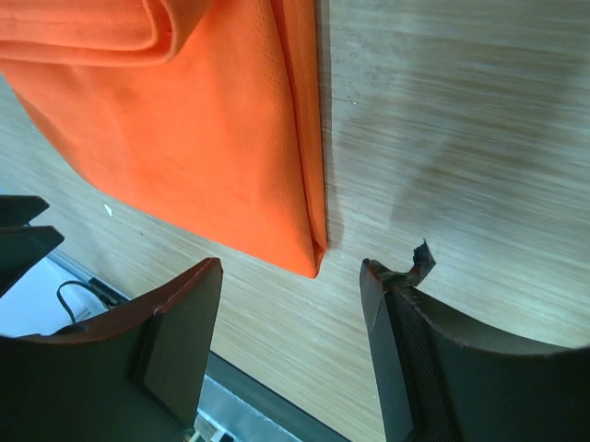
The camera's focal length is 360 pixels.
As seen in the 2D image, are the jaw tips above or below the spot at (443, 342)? above
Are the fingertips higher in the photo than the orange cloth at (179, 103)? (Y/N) N
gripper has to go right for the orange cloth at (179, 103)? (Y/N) N
